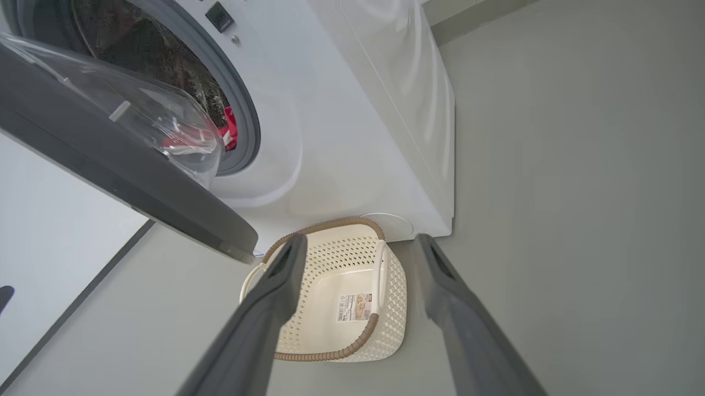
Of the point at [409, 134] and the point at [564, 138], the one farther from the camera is the point at [564, 138].
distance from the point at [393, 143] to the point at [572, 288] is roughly 0.317 m
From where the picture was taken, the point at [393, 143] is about 0.310 m away.
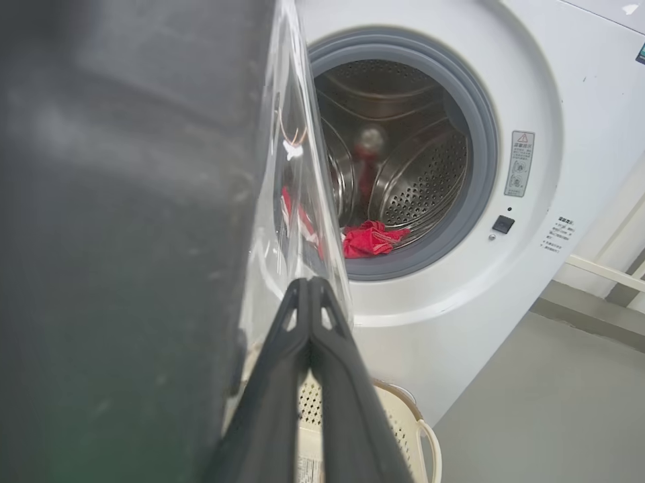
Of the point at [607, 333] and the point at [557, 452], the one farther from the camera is the point at [607, 333].
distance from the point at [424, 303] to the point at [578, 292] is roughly 1.238 m
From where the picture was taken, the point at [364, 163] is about 0.719 m away.
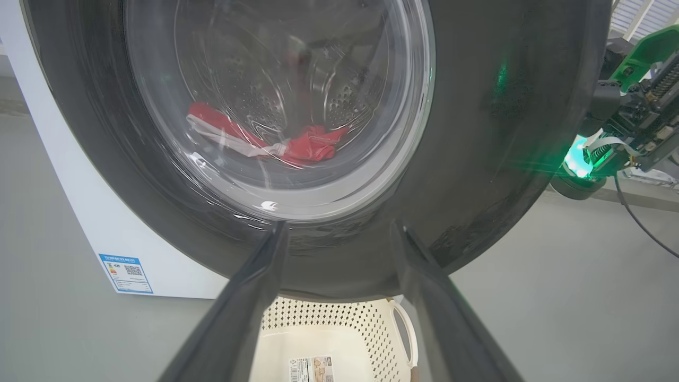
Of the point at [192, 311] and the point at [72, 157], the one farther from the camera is the point at [192, 311].
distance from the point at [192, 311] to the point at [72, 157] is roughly 0.337 m
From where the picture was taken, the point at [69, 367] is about 0.377 m away.
